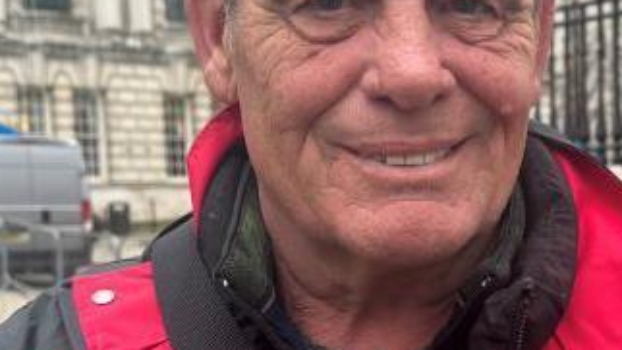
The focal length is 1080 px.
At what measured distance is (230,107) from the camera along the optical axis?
191cm

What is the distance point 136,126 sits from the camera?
126ft

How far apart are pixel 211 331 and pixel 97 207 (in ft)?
119

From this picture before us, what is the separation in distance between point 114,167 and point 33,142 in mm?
19273

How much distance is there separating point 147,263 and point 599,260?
735 mm

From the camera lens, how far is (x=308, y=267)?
1.74 meters

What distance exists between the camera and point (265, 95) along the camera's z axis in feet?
5.30

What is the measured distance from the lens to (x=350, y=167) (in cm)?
155

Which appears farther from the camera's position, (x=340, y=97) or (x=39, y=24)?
(x=39, y=24)

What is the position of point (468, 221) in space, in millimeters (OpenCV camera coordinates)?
(226, 67, 1545)

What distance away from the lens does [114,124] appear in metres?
38.1

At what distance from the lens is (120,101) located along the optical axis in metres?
38.3

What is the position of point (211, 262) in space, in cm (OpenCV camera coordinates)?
(-15, 14, 175)

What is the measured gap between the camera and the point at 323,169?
1568 millimetres

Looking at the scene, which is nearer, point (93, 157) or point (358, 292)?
point (358, 292)

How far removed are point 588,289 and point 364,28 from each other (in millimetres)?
509

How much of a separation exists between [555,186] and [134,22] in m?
37.7

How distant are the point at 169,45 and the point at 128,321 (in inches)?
1500

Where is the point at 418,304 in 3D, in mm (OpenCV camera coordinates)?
(171, 207, 1728)

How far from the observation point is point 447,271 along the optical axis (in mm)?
1685
